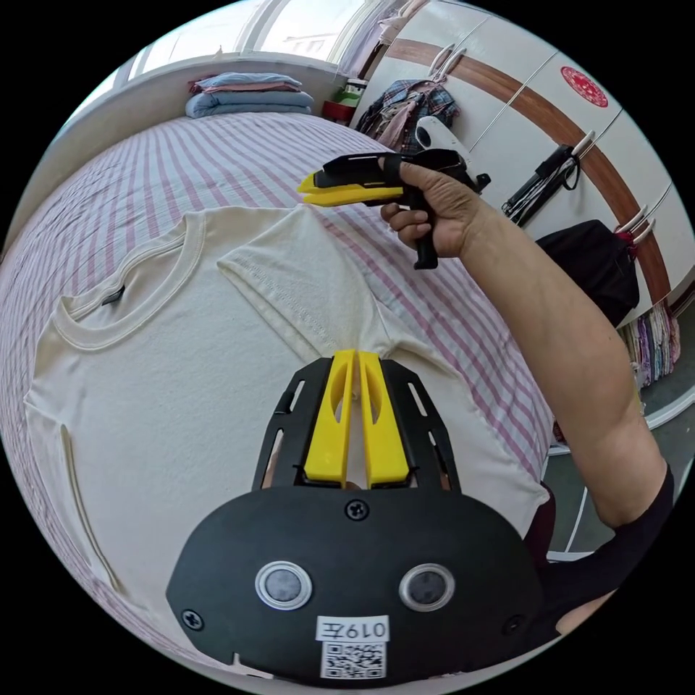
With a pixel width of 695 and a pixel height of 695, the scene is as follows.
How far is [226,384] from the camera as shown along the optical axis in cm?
19.6

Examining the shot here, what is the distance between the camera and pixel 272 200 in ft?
1.101

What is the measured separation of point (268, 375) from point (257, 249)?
191 millimetres

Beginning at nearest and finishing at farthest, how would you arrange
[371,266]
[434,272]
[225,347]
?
[225,347] → [371,266] → [434,272]

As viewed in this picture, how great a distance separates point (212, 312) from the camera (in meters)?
0.217

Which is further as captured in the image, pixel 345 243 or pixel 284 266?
pixel 345 243

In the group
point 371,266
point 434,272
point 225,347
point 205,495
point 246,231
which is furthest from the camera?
point 434,272

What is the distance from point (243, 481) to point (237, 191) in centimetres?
51.5

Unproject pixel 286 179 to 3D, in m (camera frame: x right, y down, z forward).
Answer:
(-0.156, -0.420, 0.378)

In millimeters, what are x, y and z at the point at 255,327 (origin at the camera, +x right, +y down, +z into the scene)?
(-115, -29, 230)

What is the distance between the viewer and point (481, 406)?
312mm

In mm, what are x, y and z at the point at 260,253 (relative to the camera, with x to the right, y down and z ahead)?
(-131, -145, 264)

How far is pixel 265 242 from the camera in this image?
0.273 metres

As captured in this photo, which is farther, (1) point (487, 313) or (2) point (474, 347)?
(1) point (487, 313)

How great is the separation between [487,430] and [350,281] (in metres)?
0.338

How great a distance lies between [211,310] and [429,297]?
0.359 metres

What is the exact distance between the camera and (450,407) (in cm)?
28.1

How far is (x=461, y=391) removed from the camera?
0.298m

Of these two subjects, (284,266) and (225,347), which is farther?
(284,266)

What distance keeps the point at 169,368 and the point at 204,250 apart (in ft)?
0.599

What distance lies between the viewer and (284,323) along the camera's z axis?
240 millimetres

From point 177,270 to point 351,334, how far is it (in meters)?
0.266

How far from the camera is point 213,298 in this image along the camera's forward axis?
22.4 centimetres
